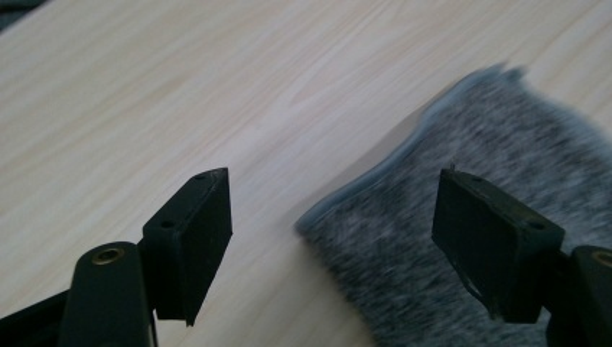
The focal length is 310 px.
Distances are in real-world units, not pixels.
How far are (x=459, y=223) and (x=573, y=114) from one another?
0.369ft

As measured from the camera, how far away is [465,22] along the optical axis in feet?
0.564

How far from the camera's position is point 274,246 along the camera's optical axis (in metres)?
0.148

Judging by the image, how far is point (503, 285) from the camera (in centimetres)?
7.1

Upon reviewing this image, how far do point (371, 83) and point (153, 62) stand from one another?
0.424 feet

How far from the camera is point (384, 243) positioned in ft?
0.456

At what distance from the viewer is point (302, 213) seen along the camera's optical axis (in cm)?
15.1

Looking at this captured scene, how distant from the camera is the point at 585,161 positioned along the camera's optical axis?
5.40 inches

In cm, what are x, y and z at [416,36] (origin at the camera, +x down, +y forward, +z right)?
(-7.6, 17.3, 6.1)

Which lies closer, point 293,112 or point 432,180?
point 432,180

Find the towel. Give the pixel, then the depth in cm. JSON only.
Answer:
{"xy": [400, 224], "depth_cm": 14.0}

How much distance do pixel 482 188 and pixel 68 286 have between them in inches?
7.29

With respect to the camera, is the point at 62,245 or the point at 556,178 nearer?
the point at 556,178

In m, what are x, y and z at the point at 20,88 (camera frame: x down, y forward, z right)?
(-0.052, 0.192, -0.176)

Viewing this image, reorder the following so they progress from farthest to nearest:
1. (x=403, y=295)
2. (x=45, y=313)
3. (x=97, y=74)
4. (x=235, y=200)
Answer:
(x=97, y=74)
(x=235, y=200)
(x=403, y=295)
(x=45, y=313)

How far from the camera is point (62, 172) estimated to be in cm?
17.1

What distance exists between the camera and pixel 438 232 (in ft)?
0.326

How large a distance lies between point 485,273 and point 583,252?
2.0cm
